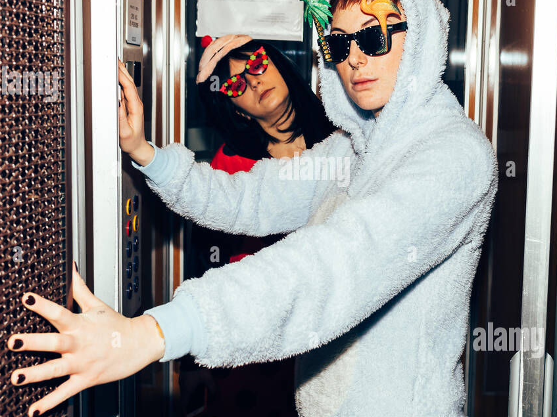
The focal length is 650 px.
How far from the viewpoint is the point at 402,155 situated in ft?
4.38

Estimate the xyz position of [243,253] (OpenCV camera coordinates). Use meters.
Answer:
(-0.13, 0.17, 2.43)

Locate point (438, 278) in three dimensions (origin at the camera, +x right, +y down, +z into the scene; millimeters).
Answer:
(332, 146, 1337)

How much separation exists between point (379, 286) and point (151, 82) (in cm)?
129

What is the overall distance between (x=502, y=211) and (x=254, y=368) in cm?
105

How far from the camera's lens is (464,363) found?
2501 millimetres

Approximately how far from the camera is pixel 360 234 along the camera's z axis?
1045 mm

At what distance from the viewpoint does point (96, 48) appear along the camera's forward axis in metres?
1.30

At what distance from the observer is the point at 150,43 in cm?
212

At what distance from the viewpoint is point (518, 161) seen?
5.63 feet

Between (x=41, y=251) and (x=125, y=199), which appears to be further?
(x=125, y=199)

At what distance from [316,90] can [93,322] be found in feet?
5.83

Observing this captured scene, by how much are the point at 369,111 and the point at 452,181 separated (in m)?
0.48

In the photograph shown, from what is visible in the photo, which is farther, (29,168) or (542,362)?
(542,362)

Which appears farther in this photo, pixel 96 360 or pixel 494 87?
pixel 494 87

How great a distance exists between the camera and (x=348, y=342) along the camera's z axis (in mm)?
1414

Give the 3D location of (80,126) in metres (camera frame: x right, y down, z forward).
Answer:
(-0.38, -0.16, 1.28)

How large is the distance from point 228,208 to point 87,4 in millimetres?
675

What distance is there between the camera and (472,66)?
2.40m

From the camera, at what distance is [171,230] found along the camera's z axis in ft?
8.59

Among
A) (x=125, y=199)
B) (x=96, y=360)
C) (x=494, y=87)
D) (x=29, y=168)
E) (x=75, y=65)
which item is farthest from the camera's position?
(x=494, y=87)

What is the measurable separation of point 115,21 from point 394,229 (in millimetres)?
694

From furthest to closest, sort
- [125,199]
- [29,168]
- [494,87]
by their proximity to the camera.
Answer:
1. [494,87]
2. [125,199]
3. [29,168]
